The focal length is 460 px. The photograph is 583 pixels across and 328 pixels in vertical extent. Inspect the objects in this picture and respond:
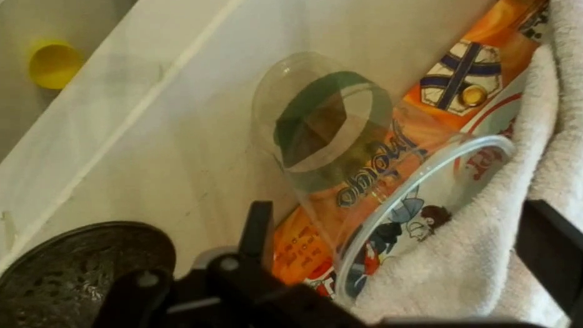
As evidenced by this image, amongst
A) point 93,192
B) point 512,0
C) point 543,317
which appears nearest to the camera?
point 543,317

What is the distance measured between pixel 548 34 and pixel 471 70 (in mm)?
66

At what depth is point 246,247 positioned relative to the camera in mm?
126

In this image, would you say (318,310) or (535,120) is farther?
(535,120)

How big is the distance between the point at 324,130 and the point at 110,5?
0.441m

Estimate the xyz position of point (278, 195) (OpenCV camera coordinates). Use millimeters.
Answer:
(-8, 20, 301)

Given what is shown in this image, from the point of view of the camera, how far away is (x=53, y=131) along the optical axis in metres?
0.238

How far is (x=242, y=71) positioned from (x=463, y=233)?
12.5 cm

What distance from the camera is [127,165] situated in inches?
8.72

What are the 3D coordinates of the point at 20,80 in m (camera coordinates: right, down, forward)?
(-0.317, -0.098, 0.552)

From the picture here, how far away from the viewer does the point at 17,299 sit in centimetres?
23.1

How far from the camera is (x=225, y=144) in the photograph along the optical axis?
0.811 feet

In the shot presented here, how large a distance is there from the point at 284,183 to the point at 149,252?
91mm

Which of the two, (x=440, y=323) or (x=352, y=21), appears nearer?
(x=440, y=323)

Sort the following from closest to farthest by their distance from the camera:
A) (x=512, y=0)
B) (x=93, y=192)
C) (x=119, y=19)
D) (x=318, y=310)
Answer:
(x=318, y=310), (x=93, y=192), (x=512, y=0), (x=119, y=19)

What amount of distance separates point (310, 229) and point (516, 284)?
138 mm

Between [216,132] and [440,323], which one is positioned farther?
[216,132]

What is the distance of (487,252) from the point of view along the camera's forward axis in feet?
0.593

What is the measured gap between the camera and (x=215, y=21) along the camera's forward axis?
19.9cm

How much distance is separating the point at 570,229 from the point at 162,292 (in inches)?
4.43

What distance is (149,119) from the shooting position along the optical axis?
0.212m

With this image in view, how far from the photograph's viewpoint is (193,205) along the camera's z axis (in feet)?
0.862

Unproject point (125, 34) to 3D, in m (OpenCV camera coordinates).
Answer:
(-0.083, -0.065, 0.234)
